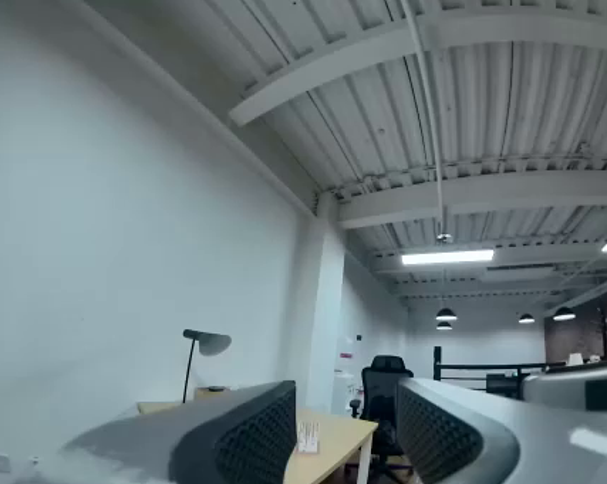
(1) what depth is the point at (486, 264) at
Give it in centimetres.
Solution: roughly 279 centimeters
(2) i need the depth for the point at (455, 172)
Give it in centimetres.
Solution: roughly 185 centimeters
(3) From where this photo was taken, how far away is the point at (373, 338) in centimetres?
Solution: roughly 380 centimeters
